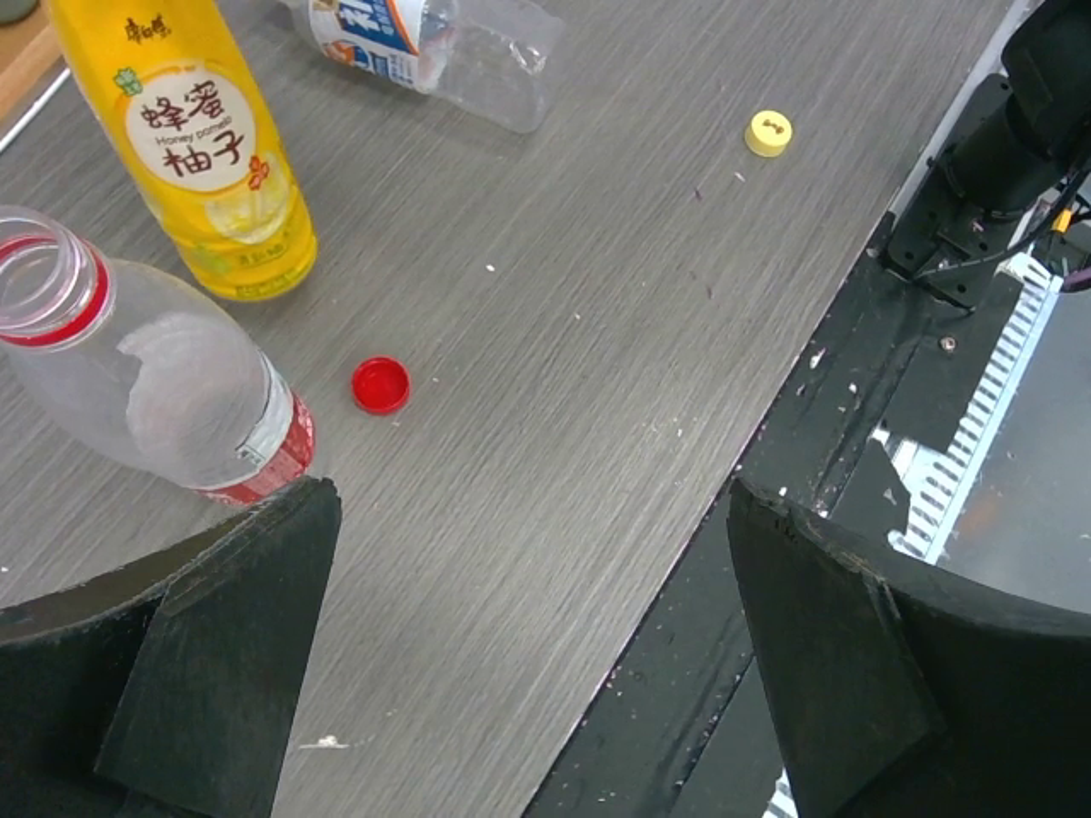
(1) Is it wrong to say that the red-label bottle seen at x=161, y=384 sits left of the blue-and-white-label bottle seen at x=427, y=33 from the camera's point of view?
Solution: no
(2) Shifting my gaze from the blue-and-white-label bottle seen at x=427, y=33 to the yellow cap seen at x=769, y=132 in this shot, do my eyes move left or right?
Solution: right
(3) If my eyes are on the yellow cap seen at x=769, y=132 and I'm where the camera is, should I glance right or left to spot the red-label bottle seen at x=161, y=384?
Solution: left
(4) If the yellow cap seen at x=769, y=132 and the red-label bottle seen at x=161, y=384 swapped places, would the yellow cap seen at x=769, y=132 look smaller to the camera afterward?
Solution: no
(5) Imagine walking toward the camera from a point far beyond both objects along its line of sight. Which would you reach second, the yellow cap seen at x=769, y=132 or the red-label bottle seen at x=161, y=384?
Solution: the red-label bottle
